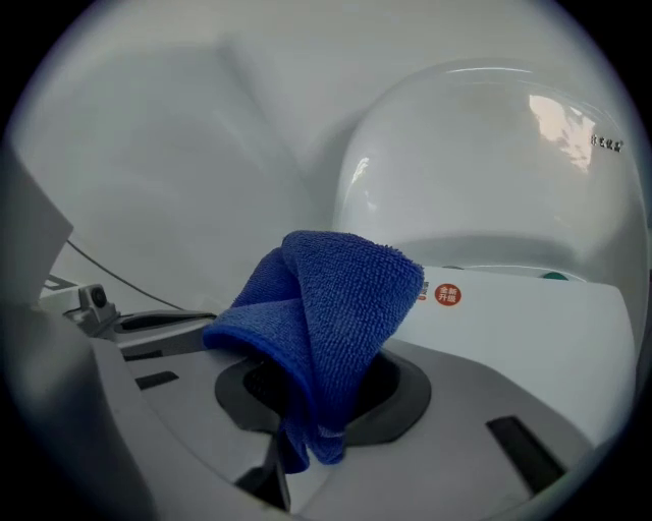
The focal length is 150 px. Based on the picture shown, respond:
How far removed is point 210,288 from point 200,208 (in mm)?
229

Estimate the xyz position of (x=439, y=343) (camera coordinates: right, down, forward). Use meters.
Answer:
(0.088, 0.067, 0.095)

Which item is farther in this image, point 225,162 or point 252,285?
point 225,162

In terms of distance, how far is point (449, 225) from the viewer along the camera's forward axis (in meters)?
0.14

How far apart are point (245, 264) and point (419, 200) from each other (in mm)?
487

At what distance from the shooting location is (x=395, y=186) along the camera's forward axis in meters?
0.14

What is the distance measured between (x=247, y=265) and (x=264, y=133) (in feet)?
1.63

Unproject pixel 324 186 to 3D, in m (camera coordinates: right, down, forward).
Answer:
(-0.008, -0.286, 0.589)

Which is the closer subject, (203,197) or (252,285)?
(252,285)

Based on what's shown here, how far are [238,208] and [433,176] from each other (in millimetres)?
502

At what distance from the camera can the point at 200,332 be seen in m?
0.09

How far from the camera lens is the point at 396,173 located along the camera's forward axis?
0.13 meters

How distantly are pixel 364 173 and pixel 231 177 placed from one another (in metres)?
0.46

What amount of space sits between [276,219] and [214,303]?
35.9 centimetres

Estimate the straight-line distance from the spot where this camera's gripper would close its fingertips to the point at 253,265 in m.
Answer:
0.45

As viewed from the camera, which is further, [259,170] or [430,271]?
[259,170]

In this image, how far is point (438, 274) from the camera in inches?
4.89

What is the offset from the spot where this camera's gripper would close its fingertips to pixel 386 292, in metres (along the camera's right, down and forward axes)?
(0.035, -0.037, -0.039)

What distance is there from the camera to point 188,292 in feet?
1.08

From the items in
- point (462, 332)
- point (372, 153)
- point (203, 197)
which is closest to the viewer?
point (462, 332)

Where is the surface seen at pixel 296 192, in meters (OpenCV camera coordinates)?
(-0.127, -0.278, 0.627)

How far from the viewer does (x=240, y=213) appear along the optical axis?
0.44 m

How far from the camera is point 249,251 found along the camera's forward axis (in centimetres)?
47.3

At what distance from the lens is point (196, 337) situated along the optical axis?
0.08m

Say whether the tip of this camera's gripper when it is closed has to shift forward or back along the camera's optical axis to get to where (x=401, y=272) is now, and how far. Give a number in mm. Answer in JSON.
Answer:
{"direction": "back", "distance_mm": 39}

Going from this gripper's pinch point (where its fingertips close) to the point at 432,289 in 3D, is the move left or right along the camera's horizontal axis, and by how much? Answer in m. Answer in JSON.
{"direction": "right", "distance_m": 0.100}

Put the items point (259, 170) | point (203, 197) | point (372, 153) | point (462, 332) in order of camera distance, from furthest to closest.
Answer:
point (259, 170)
point (203, 197)
point (372, 153)
point (462, 332)
